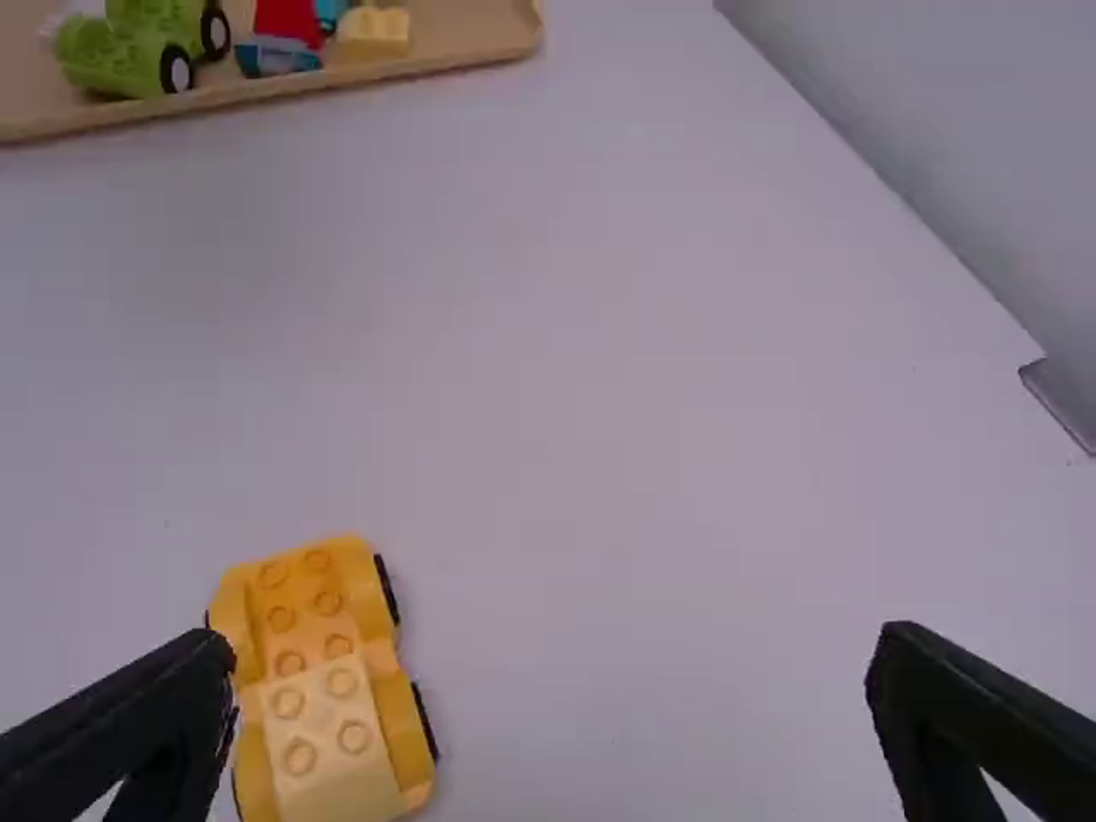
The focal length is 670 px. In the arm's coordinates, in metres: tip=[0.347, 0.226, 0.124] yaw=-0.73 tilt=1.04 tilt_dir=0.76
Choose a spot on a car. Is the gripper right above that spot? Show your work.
Car: at (317, 658)
Going straight down, the gripper lands at: (500, 776)
Offset right in the image ~ -0.062 m
Offset up in the image ~ 0.032 m
Image right, in the arm's axes = (cos(yaw), sin(yaw)) = (cos(-0.73), sin(-0.73)) = (0.745, -0.667)
Image up, in the arm's axes = (-sin(yaw), cos(yaw)) = (0.667, 0.745)
Move = offset right * image right + offset up * image up = -0.062 * (0.745, -0.667) + 0.032 * (0.667, 0.745) = (-0.025, 0.065) m
New position = tip + move = (0.347, 0.226) + (-0.025, 0.065) = (0.322, 0.291) m
Distance to move = sqrt((-0.025)**2 + 0.065**2) = 0.070 m
Lined up (within 0.02 m)? 0.070 >= 0.02, so no
